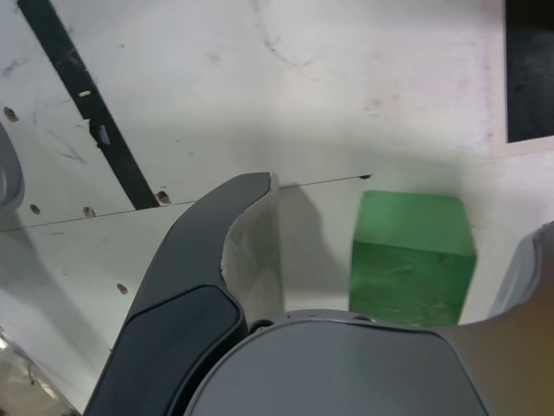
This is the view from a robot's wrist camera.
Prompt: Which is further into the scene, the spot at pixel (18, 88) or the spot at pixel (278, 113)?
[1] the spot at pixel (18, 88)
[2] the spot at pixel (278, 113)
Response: [1] the spot at pixel (18, 88)

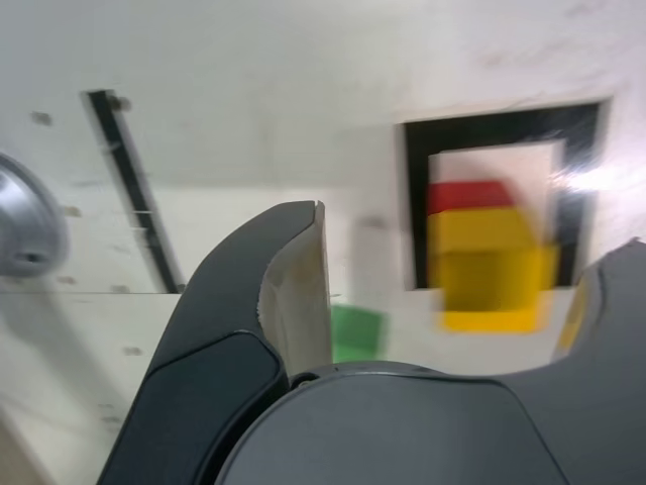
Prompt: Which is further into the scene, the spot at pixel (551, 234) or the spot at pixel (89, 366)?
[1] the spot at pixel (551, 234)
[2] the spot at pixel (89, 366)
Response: [2] the spot at pixel (89, 366)

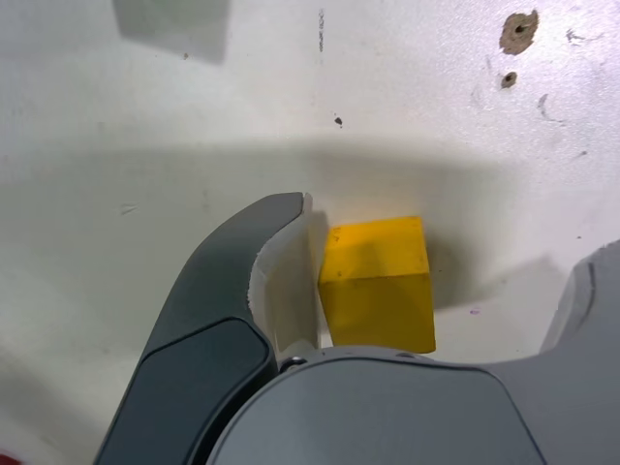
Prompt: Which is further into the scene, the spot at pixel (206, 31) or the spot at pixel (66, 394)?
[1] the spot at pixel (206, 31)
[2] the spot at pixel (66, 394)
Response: [2] the spot at pixel (66, 394)

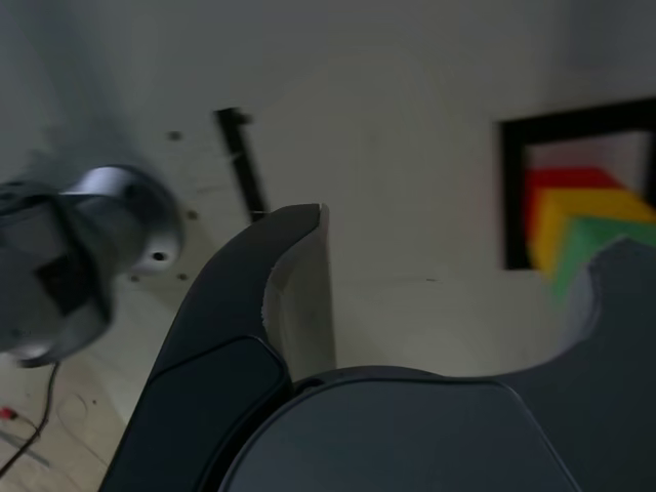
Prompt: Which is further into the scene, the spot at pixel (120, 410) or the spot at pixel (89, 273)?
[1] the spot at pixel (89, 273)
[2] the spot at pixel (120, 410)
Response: [2] the spot at pixel (120, 410)

